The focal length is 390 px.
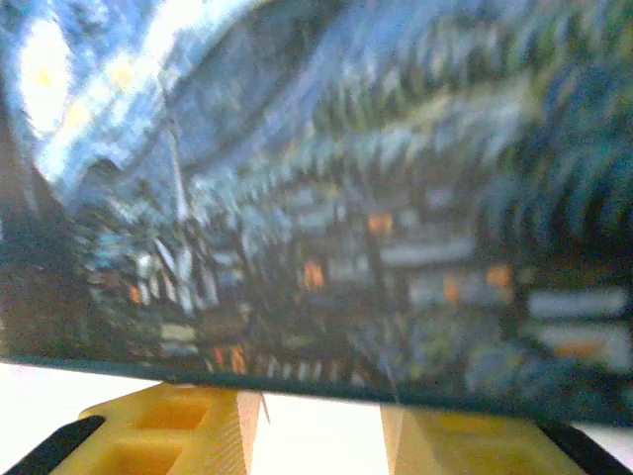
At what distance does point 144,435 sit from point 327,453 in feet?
0.307

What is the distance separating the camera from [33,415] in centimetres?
27.2

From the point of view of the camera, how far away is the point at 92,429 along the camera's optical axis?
61 millimetres

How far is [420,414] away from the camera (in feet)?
0.216

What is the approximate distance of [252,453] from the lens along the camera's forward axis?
88 millimetres

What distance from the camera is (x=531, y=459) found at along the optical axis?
0.056 meters

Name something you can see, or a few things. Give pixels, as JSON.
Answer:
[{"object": "blue-and-yellow painted tin box", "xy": [326, 198]}]

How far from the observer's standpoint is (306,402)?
0.458ft

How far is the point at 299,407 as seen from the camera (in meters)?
0.142

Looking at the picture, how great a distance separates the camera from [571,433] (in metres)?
0.061

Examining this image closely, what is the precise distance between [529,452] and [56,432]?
7.2 cm

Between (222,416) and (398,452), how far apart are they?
0.036 metres

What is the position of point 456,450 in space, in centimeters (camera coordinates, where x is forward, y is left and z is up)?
(5.6, -2.1, -3.1)

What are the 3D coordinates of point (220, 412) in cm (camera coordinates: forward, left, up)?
(6.6, 1.6, -3.0)
